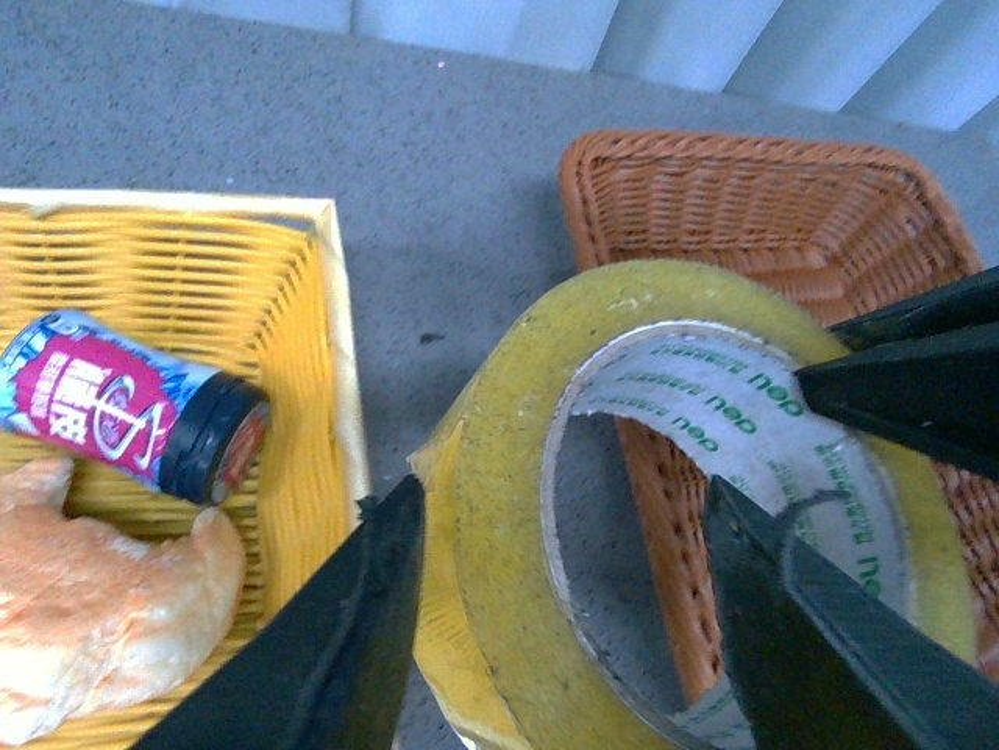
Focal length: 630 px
Teleop here — fingers closer to the tape at (x=678, y=347) or the basket at (x=227, y=282)?
A) the tape B) the basket
A)
